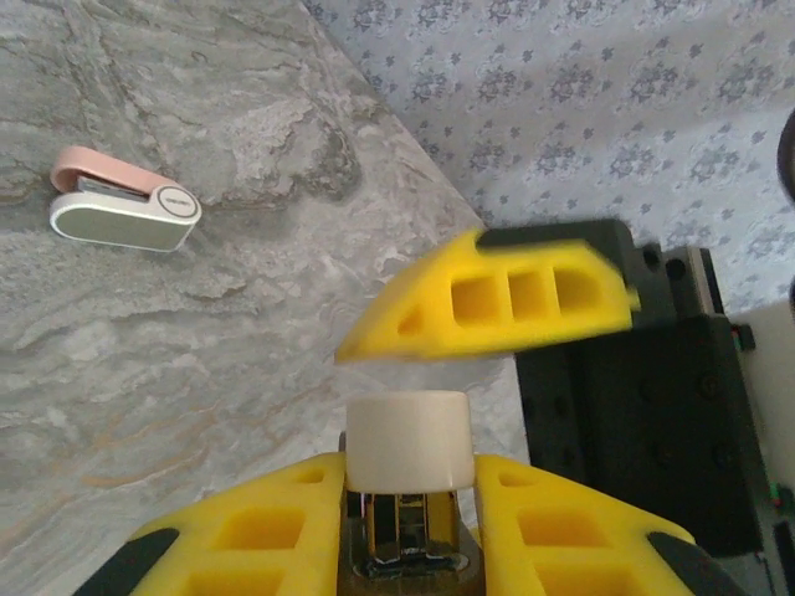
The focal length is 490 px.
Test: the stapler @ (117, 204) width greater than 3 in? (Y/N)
N

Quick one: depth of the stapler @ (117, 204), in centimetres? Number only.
23.0

